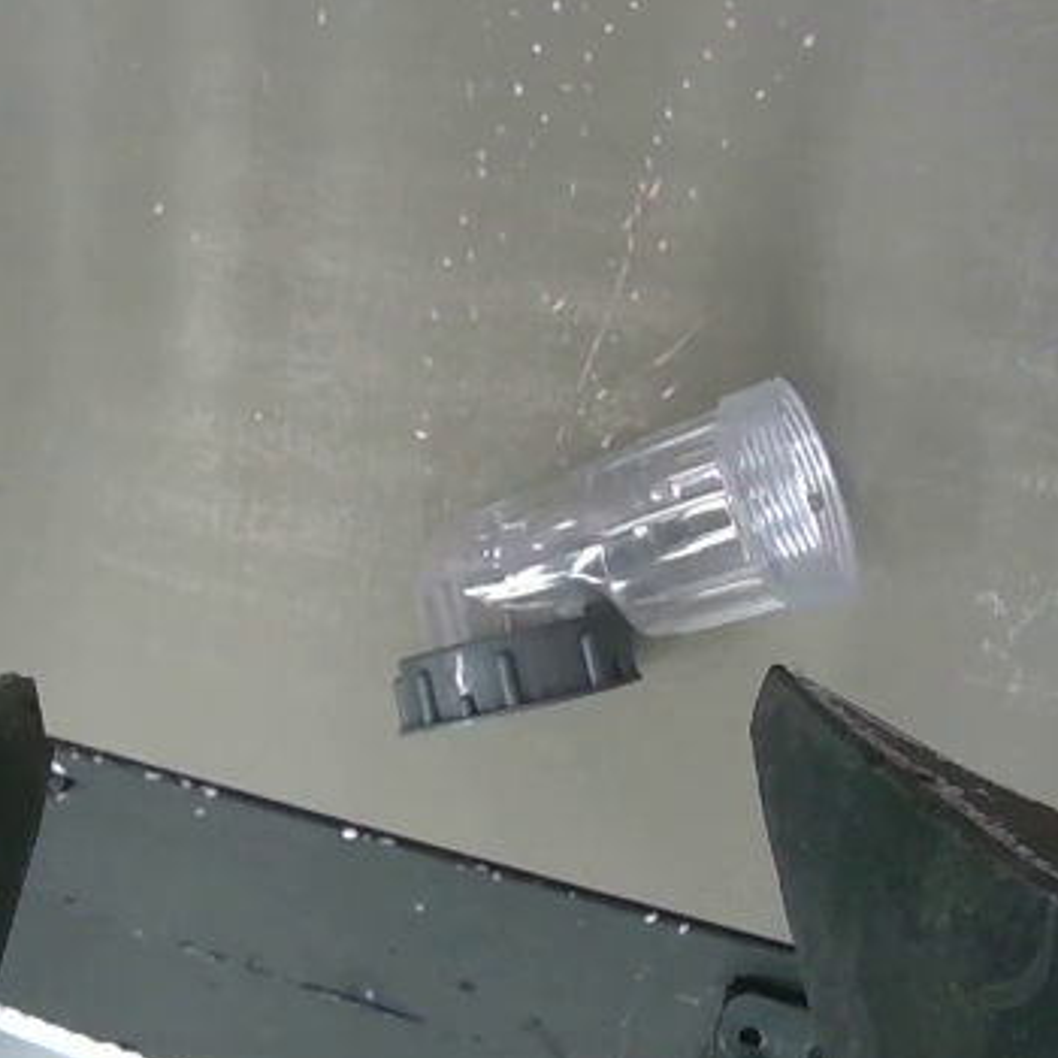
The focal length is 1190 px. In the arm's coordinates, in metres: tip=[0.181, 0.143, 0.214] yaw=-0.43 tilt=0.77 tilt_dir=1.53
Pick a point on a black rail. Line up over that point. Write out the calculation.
Black rail: pixel (343, 914)
Where the gripper would land: (637, 510)
Error right in the picture ≈ -0.103 m
Error up in the picture ≈ -0.152 m
Picture right, in the arm's axes = (cos(yaw), sin(yaw)) = (cos(-0.43), sin(-0.43)) = (0.909, -0.417)
Picture up, in the arm's axes = (-sin(yaw), cos(yaw)) = (0.417, 0.909)
Move = error right × picture right + error up × picture up = -0.103 × (0.909, -0.417) + (-0.152) × (0.417, 0.909) = (-0.157, -0.095) m
New position = tip + move = (0.181, 0.143) + (-0.157, -0.095) = (0.024, 0.048) m
Length of the move = √((-0.157)² + (-0.095)²) = 0.184 m
Lined up already (within 0.02 m)? 0.184 ≥ 0.02, so no
